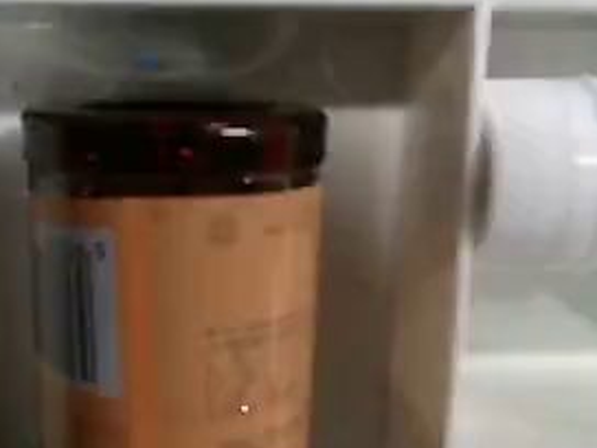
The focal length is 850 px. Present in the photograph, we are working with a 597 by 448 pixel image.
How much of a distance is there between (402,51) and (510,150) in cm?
3.3

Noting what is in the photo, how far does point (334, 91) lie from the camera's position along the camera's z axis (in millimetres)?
145

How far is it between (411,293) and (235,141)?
0.163ft

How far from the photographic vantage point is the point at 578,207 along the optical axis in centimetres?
12.2

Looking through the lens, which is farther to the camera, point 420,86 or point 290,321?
point 420,86

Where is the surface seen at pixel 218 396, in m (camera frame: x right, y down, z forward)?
(-0.011, 0.023, 0.113)

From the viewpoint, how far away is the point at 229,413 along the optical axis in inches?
4.48

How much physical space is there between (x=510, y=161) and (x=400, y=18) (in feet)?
0.117

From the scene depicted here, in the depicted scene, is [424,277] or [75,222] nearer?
[75,222]

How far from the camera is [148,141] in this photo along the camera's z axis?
0.105 meters

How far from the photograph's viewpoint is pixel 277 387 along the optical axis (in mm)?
117

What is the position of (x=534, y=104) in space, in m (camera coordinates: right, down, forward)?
(0.032, -0.016, 0.124)

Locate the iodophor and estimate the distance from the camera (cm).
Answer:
[174,389], 11.1 cm

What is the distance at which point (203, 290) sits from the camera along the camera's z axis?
11.0 centimetres

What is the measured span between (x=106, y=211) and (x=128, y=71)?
1.56 inches

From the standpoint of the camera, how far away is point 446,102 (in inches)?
5.04

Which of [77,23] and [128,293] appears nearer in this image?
[128,293]

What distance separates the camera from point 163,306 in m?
0.109
